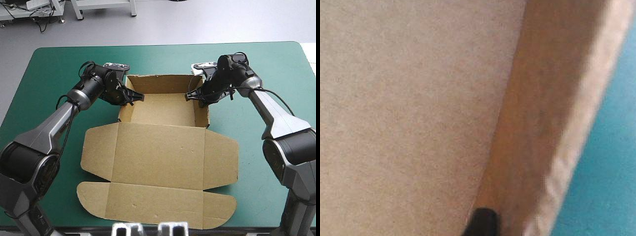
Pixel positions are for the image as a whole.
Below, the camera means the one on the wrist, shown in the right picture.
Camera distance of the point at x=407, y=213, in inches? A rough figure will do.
roughly 7 inches
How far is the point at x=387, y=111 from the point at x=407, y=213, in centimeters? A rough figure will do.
roughly 5 centimeters
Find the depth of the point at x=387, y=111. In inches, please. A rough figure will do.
roughly 7 inches
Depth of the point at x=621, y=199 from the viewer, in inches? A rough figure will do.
roughly 7 inches
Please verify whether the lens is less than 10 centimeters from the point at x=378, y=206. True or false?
false
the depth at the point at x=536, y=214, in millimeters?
roughly 92 millimeters
